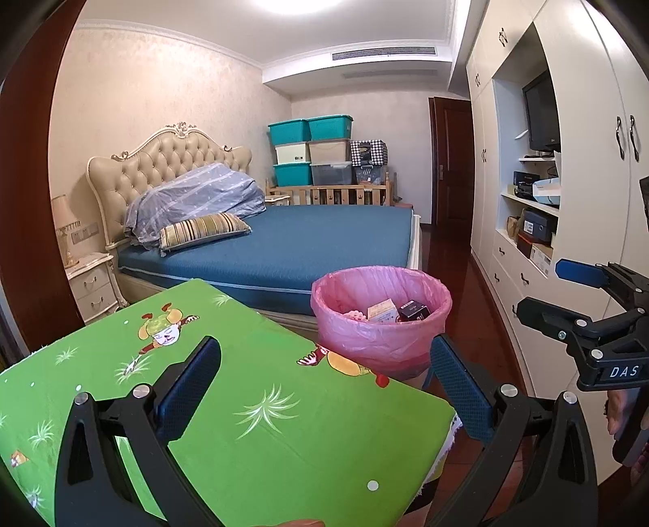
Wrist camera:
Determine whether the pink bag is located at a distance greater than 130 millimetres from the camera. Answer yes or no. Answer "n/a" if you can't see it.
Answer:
yes
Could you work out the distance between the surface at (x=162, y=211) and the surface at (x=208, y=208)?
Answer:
approximately 386 millimetres
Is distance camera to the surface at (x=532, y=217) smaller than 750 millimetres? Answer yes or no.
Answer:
no
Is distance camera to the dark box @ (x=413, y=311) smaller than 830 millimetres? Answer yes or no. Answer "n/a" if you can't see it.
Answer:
yes
